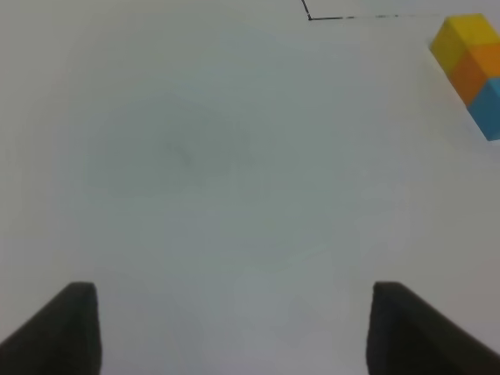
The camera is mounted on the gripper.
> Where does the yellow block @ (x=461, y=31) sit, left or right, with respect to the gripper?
right
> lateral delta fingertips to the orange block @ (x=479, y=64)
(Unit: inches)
9 inches right
